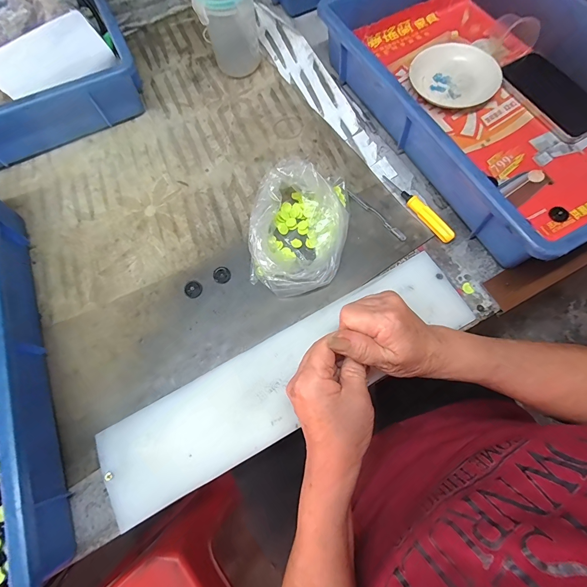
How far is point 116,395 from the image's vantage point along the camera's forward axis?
342 millimetres

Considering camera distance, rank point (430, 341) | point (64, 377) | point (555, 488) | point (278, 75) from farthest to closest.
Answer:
point (278, 75), point (64, 377), point (430, 341), point (555, 488)

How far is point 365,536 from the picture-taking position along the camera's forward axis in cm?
28.3

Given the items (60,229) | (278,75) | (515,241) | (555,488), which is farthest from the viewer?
(278,75)

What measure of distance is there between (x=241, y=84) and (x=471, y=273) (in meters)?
0.418

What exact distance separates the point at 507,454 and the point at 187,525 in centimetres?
49.9

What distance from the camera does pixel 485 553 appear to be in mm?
199

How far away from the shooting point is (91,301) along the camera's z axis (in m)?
0.386

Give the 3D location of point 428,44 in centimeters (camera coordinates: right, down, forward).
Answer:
(20.3, -37.5, 49.0)

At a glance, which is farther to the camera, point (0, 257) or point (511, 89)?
point (511, 89)

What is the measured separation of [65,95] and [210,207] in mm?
218

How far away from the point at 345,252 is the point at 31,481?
36.4 centimetres

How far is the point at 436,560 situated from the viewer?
214mm

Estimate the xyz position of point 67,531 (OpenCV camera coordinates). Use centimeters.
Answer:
(-20.6, 21.6, 29.7)

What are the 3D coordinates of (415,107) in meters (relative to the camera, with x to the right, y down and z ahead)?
(0.133, -0.204, 0.356)

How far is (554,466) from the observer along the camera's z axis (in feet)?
0.716

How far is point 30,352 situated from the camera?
0.332 metres

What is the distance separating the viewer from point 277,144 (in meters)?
0.446

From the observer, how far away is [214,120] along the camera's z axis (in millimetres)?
467

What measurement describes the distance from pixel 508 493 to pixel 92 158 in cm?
58.1

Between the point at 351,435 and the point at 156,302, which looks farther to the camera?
the point at 156,302

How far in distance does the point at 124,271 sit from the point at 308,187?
245 millimetres

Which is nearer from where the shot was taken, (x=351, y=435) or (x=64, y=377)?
(x=351, y=435)
